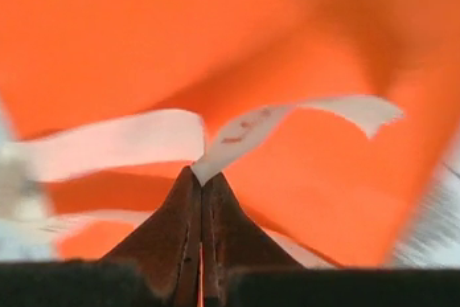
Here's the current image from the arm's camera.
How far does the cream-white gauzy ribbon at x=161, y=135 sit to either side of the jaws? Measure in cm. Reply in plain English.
Probably 2.1 cm to the left.
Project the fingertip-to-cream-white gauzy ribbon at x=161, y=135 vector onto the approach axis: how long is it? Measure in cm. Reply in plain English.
6.9 cm in the pointing direction.
